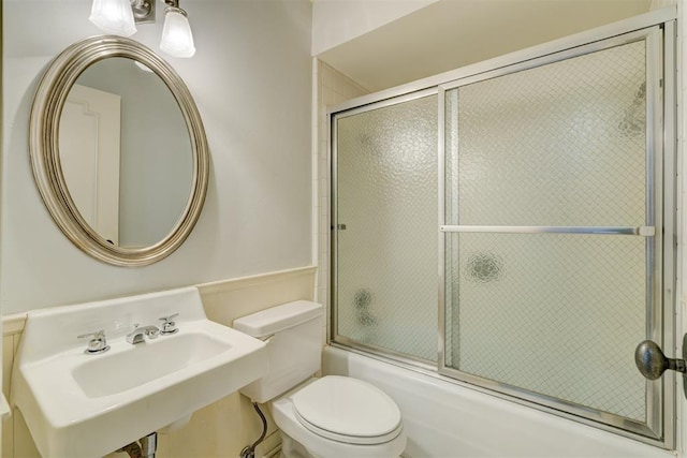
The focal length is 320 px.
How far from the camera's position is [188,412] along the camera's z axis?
81 cm

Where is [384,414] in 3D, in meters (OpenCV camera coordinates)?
(0.16, 0.71, 1.25)

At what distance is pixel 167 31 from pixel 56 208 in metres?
0.66

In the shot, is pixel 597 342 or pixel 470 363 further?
pixel 470 363

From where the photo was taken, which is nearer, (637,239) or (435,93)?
(637,239)

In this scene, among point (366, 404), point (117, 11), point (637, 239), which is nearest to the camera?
point (117, 11)

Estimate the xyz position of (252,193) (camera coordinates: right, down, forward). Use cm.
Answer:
(-41, -16, 148)

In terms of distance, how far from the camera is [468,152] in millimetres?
1427

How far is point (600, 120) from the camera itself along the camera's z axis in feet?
3.80

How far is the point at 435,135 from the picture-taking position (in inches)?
60.0

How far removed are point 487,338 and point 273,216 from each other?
1.12 m

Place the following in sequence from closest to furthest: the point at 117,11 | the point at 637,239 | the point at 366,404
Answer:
the point at 117,11 < the point at 637,239 < the point at 366,404

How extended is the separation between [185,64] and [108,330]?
98cm

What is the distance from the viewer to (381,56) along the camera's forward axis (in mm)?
1839

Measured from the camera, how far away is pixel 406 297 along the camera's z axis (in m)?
1.66

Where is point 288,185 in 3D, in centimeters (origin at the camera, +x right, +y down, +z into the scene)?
(-29, -23, 167)

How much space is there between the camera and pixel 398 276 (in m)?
1.68

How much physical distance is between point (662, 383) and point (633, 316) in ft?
0.70

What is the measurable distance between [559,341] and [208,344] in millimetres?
1294

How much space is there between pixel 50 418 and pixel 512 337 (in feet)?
4.78

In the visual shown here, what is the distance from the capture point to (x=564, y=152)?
4.02 ft

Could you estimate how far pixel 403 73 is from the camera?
206 cm
